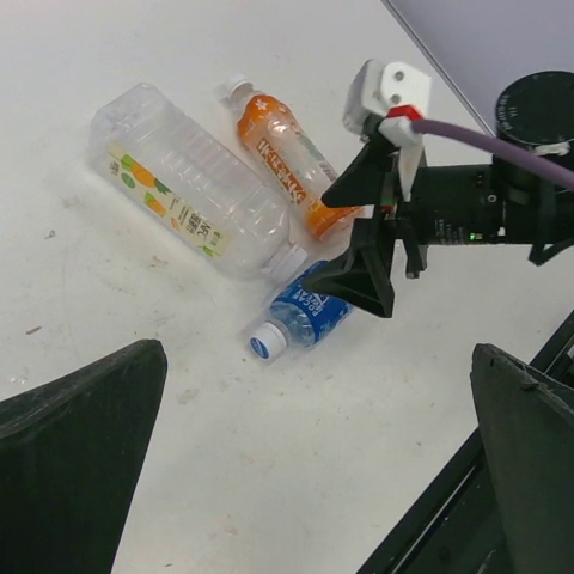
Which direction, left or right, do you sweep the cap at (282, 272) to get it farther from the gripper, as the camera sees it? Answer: Left
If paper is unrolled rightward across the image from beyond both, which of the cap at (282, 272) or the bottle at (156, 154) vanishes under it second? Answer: The cap
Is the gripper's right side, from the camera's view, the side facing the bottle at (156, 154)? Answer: No
